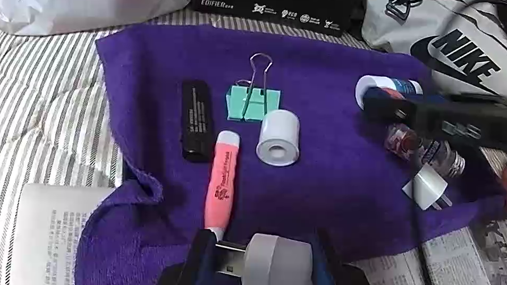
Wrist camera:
What is the longest measurement of the tape roll located at [277, 149]?
A. 8.2 centimeters
B. 16.0 centimeters
C. 4.2 centimeters
C. 4.2 centimeters
For a two-finger grasp, how wide is the tape roll located at [277, 149]?
A. 2.8 centimeters
B. 1.4 centimeters
C. 5.4 centimeters
A. 2.8 centimeters
Report the depth value at the tape roll located at [277, 149].
A. 11.3 centimeters
B. 5.5 centimeters
C. 23.3 centimeters
C. 23.3 centimeters
